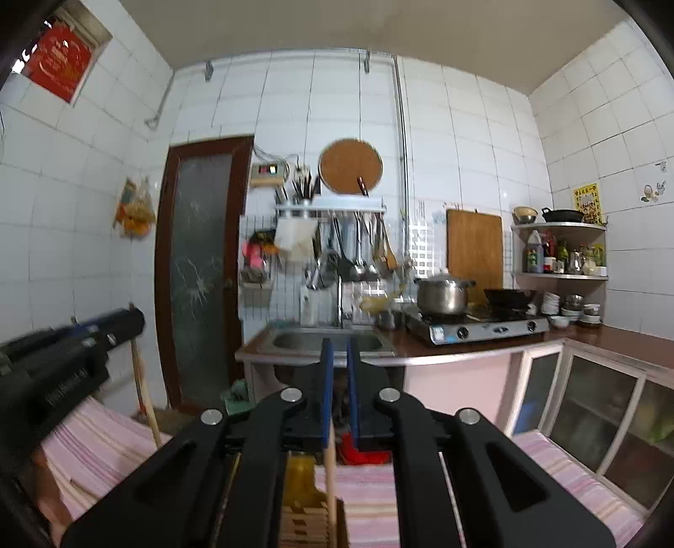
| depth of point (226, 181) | 4.7ft. |
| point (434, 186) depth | 4.8ft. |
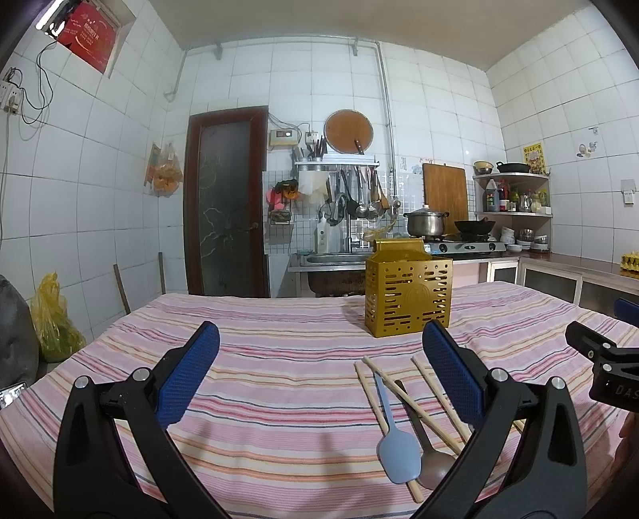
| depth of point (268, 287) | 5.8ft. |
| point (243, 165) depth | 5.5ft. |
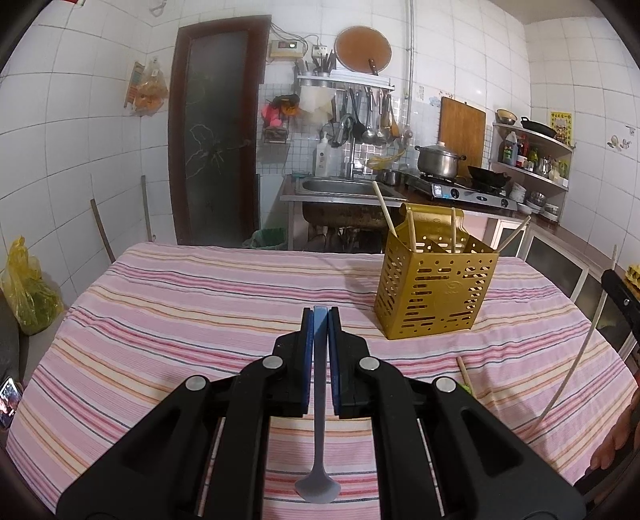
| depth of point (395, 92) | 4.3ft. |
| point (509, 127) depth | 4.2ft. |
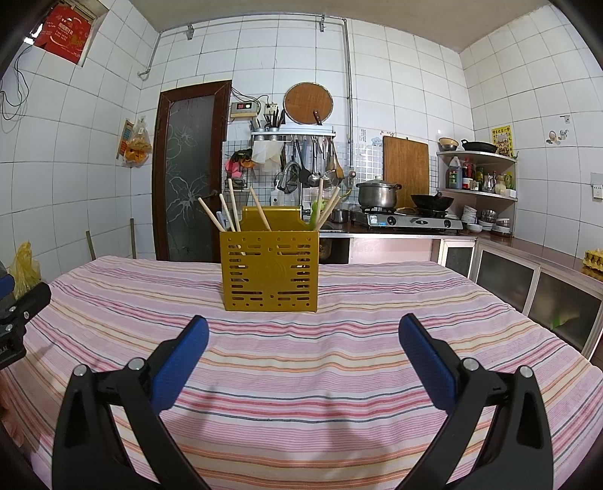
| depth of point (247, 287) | 1.2ft. |
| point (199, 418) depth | 0.5ft. |
